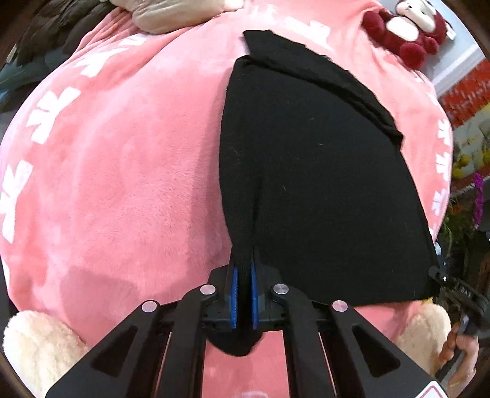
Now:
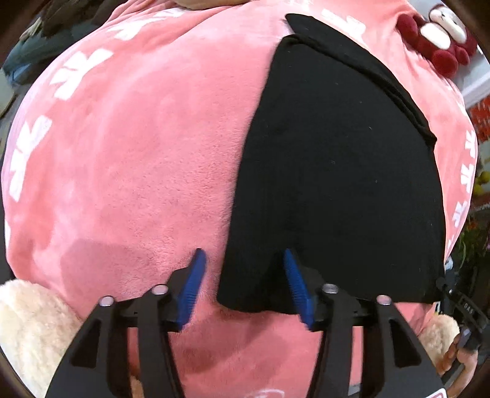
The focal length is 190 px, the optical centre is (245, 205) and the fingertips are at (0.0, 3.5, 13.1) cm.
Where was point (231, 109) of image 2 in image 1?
[184, 151]
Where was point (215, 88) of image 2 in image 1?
[168, 131]
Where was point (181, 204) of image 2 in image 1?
[148, 244]
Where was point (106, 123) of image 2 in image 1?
[79, 170]
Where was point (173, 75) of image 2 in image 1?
[132, 118]
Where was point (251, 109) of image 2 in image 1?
[201, 149]
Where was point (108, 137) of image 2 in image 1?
[82, 185]
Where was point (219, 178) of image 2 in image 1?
[176, 219]
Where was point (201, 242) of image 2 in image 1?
[168, 273]
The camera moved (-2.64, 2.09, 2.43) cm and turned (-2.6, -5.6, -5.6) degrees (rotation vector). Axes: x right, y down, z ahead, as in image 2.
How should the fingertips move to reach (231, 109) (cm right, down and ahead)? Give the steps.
Same point in image 1: (184, 151)
Lens distortion: too large to triangulate
Estimated depth ≈ 16.1 cm
Right of the camera ≈ -1.2 cm
Down from the camera ≈ -9.0 cm
From the fingertips = (right, down, depth) - fingertips = (-1.2, -9.0, 16.1) - (0.0, 3.5, 13.1) = (-1.2, -12.5, 3.0) cm
Between the fingers? no
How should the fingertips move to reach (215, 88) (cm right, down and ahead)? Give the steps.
Same point in image 1: (168, 131)
Lens distortion: too large to triangulate
Estimated depth ≈ 16.5 cm
Right of the camera ≈ -3.1 cm
Down from the camera ≈ -11.9 cm
From the fingertips = (right, down, depth) - fingertips = (-3.1, -11.9, 16.5) - (0.0, 3.5, 13.1) = (-3.1, -15.4, 3.4) cm
Between the fingers? no
